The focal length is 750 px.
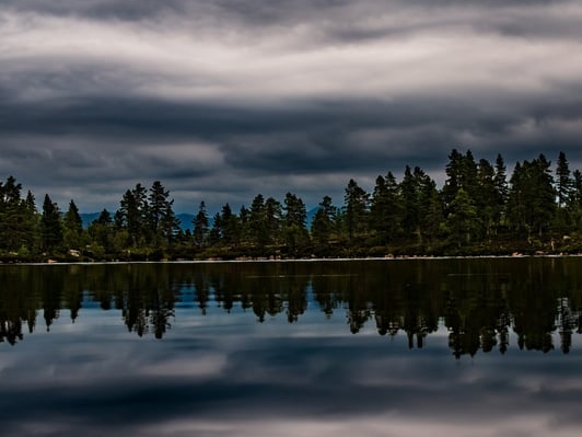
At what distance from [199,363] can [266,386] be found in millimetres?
4461

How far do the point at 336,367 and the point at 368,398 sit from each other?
4.27 meters

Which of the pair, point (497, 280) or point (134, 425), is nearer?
point (134, 425)

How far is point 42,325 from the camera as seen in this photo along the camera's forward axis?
33.7 meters

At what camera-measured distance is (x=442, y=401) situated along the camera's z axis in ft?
52.8

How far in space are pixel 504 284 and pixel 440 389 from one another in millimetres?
38307

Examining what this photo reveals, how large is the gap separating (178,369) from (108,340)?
26.4 ft

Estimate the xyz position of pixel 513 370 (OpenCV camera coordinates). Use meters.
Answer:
(5.85, 4.00, 19.37)

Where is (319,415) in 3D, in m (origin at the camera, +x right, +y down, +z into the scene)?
(0.60, 4.04, 15.29)

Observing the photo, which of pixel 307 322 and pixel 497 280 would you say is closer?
pixel 307 322

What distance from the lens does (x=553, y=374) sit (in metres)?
18.8

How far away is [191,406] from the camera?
16602 millimetres

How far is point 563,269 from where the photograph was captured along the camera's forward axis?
255 ft

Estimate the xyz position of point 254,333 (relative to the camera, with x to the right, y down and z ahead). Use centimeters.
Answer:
(-143, 453, 2953)

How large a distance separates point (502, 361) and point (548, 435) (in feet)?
25.2

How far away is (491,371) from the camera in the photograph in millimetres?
19256

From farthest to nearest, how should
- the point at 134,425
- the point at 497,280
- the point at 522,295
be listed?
the point at 497,280, the point at 522,295, the point at 134,425

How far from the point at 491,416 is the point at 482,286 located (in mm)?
38341

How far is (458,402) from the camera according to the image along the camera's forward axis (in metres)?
15.9

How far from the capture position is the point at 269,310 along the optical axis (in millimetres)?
39010

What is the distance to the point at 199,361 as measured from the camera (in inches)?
897

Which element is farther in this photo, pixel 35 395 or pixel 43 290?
pixel 43 290

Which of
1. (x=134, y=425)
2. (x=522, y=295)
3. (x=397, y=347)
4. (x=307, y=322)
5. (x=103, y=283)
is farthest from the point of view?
(x=103, y=283)
